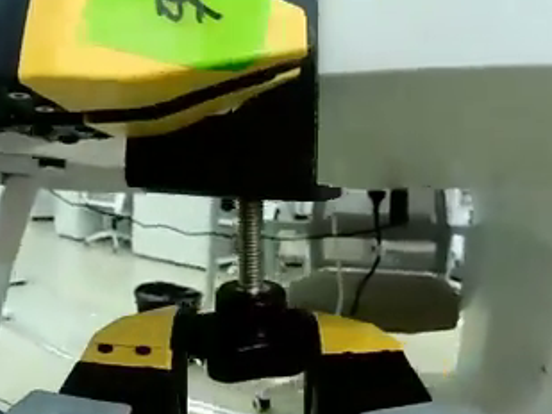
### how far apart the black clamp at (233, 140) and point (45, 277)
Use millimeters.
Around 2793 millimeters.

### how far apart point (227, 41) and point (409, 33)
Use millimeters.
Around 41 millimeters.

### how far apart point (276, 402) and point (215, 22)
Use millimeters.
Around 1361 millimeters.

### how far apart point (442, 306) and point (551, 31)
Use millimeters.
Around 974 millimeters.

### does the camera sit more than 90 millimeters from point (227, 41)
No

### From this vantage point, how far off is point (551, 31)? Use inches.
2.4 inches, roughly.

